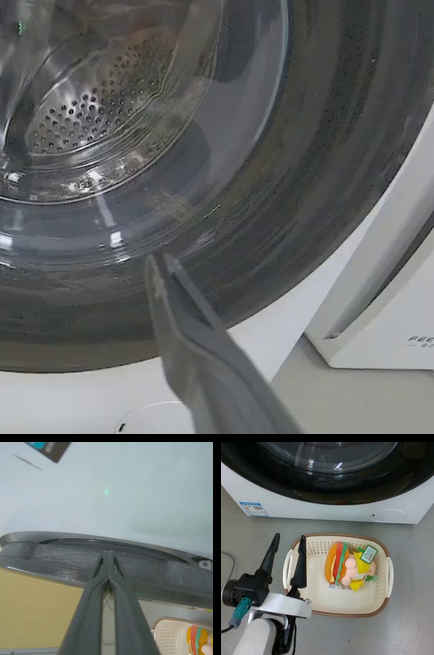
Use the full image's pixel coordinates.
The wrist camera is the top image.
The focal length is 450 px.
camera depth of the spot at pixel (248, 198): 39.2 cm
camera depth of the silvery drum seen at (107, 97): 36.3 cm
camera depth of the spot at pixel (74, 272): 36.9 cm
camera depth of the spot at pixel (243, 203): 39.3 cm
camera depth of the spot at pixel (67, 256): 37.6 cm
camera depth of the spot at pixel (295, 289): 48.9 cm
